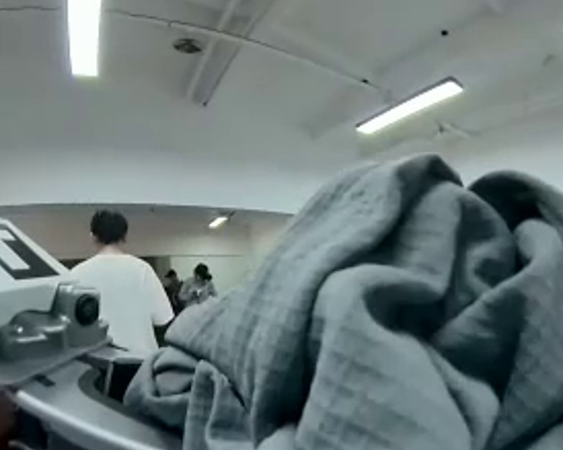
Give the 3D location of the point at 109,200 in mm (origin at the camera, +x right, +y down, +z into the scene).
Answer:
(-1866, -330, 3403)

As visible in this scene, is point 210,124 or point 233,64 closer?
point 233,64

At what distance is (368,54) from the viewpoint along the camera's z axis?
9.521 feet

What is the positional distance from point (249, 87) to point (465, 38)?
223.0 cm

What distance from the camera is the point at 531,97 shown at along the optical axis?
261.5 cm

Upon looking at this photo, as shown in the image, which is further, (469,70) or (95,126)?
(95,126)

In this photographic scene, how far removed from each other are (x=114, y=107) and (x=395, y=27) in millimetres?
2920

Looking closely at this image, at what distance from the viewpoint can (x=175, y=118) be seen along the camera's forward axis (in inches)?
146.14

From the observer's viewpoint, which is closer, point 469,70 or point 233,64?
point 469,70

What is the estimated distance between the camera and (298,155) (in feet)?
14.170

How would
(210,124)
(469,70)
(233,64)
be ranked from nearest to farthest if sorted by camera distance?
(469,70) < (233,64) < (210,124)

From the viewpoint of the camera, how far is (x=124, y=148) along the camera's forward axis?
350.4 cm

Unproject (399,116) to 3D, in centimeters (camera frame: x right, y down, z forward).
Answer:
(106.3, -107.3, 284.5)

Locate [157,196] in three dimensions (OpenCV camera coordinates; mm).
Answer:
(-1398, -356, 3606)

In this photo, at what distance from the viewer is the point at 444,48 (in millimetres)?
2567

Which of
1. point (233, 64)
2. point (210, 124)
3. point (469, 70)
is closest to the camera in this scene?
point (469, 70)

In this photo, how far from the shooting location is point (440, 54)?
2.643m

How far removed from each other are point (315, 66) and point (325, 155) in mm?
1819

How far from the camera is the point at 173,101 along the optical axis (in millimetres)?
3691

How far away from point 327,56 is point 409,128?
1483 millimetres

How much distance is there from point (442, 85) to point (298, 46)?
1.340m

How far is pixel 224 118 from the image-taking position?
3.936 metres

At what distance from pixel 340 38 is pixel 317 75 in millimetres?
590
